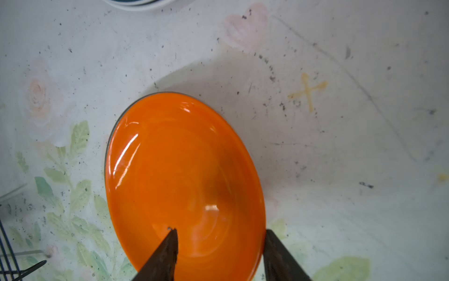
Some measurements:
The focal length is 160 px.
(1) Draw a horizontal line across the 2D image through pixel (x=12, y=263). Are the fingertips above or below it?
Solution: above
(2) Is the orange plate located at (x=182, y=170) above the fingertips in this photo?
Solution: yes
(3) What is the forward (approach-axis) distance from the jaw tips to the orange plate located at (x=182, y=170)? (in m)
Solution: 0.060
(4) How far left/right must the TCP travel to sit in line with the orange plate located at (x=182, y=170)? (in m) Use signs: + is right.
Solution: -0.033
